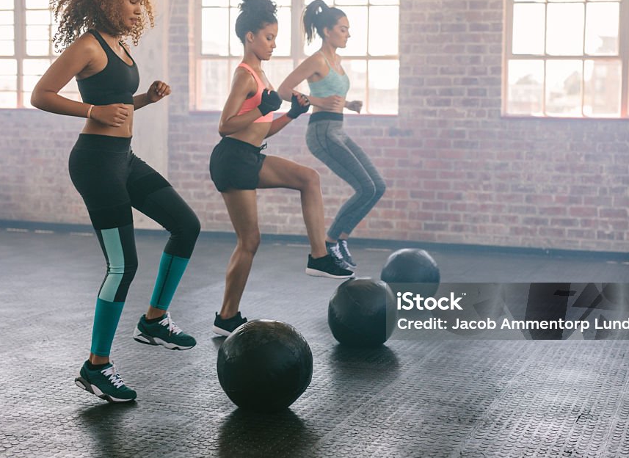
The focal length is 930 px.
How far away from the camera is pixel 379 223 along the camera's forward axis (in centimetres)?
901

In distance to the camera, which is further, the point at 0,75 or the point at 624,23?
the point at 0,75

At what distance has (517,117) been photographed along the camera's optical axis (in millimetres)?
8541

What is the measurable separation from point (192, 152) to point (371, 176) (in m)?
3.26

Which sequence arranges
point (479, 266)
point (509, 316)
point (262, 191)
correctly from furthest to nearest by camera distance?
point (262, 191) → point (479, 266) → point (509, 316)

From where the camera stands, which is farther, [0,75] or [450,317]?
[0,75]

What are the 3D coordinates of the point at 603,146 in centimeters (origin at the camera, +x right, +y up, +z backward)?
(257, 73, -827)

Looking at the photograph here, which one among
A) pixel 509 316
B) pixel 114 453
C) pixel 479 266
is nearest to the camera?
pixel 114 453

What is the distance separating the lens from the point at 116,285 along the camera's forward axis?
144 inches

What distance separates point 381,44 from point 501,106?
1.33 meters

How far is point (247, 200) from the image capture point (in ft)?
15.6

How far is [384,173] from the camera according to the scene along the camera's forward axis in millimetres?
8942

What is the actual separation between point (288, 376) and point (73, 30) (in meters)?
1.61

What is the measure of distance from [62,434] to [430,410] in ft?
4.57

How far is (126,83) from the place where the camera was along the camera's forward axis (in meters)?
3.65

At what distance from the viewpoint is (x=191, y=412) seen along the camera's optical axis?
3598 mm

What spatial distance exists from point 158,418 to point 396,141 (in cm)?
578

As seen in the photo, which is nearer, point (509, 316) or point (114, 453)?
point (114, 453)

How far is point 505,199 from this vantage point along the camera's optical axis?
8611 millimetres

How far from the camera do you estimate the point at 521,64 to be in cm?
857

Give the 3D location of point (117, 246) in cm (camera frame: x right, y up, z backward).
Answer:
(-77, -7, -364)

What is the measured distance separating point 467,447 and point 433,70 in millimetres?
5993

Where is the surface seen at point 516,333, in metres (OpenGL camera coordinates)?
(1.12, -0.58, -5.16)
